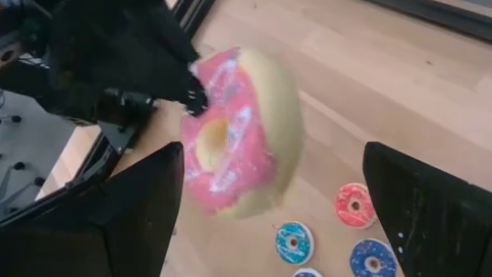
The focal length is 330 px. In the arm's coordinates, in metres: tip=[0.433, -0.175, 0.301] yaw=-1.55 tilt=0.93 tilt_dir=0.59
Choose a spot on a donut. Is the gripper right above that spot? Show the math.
Donut: at (235, 146)
Going straight down, the gripper lands at: (431, 210)
Error right in the picture ≈ -0.025 m
Error up in the picture ≈ 0.010 m
Picture right, in the arm's axes = (cos(yaw), sin(yaw)) = (cos(-1.55), sin(-1.55)) = (0.021, -1.000)
Picture up, in the arm's axes = (-sin(yaw), cos(yaw)) = (1.000, 0.021)
Move = error right × picture right + error up × picture up = -0.025 × (0.021, -1.000) + 0.010 × (1.000, 0.021) = (0.009, 0.025) m
Target = tip + move = (0.433, -0.175) + (0.009, 0.025) = (0.442, -0.150) m
Length of the move = √(0.009² + 0.025²) = 0.027 m
Lined up (within 0.02 m)? 0.027 ≥ 0.02, so no
